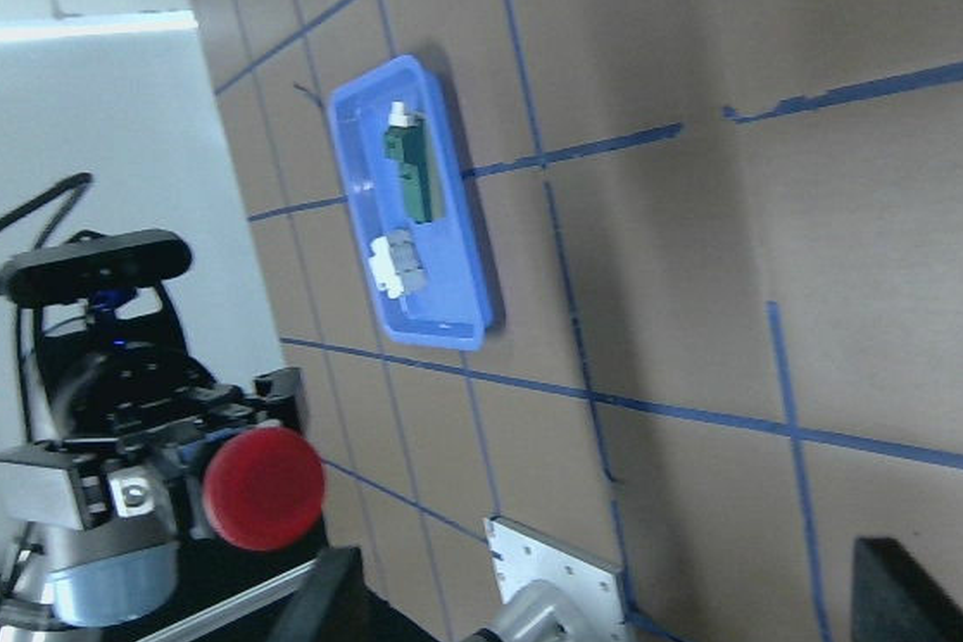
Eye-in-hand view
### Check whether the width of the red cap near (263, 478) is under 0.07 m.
Yes.

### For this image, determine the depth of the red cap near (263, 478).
Approximately 13.4 in.

